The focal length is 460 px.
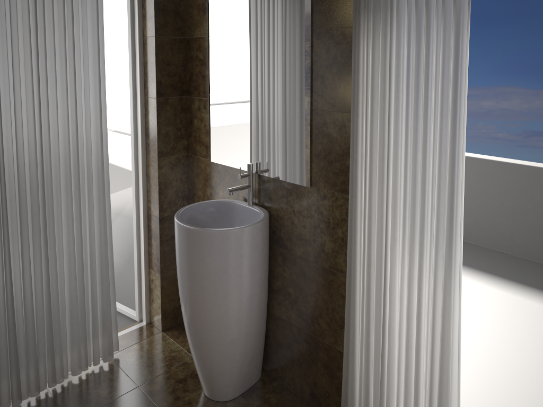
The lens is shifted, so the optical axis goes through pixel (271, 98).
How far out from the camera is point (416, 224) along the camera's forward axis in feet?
5.60

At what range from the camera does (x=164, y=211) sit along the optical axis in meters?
2.75

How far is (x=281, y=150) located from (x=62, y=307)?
137 cm

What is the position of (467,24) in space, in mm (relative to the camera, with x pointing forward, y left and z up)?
(1522, -651, 246)

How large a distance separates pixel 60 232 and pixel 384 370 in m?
1.63

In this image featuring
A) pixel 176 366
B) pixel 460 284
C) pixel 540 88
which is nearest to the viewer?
pixel 460 284

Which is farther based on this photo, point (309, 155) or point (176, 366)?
point (176, 366)

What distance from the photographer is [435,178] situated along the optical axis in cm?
165

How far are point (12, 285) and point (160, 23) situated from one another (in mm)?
1518

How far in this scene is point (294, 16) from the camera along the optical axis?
6.92ft

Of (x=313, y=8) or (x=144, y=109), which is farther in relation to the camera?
(x=144, y=109)

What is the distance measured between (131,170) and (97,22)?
3.16 ft

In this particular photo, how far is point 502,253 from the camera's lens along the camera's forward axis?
397 cm

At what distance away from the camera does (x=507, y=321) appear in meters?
2.94

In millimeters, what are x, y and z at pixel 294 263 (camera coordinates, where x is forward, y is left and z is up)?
(2218, -109, -801)

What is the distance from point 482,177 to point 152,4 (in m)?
3.20

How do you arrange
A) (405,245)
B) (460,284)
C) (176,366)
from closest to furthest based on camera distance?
(460,284) → (405,245) → (176,366)

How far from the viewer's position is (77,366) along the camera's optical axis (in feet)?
7.77

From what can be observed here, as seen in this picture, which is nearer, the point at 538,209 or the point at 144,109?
the point at 144,109

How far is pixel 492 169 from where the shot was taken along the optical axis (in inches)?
158

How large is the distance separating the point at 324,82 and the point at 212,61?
0.81 meters

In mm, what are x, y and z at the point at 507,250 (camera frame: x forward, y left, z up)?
(3974, -2044, -1321)

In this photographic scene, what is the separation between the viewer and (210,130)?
8.64ft
